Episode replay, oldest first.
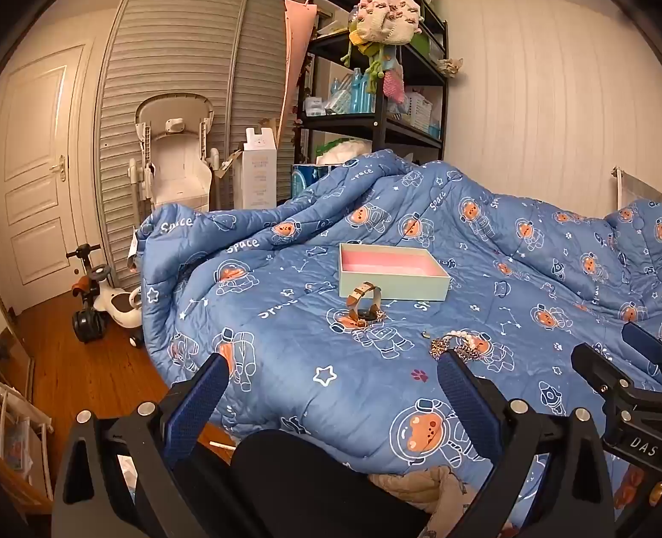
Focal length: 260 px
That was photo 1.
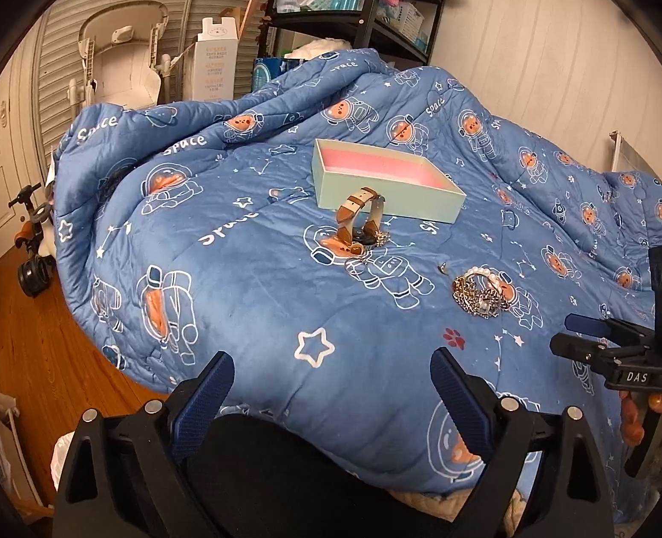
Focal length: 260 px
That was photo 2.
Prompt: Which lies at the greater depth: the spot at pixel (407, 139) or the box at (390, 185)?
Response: the spot at pixel (407, 139)

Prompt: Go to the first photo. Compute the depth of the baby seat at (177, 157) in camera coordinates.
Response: approximately 124.0 cm

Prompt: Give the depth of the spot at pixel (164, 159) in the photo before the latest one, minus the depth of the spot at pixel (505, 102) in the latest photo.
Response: 21.0 cm

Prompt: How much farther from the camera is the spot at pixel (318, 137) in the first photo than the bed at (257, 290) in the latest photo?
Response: 191.0 cm

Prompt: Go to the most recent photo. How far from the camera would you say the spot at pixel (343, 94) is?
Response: approximately 52.0 cm

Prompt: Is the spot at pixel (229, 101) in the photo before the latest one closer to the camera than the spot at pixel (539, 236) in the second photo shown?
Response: no

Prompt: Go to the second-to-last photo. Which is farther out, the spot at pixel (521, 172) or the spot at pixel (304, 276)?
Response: the spot at pixel (521, 172)

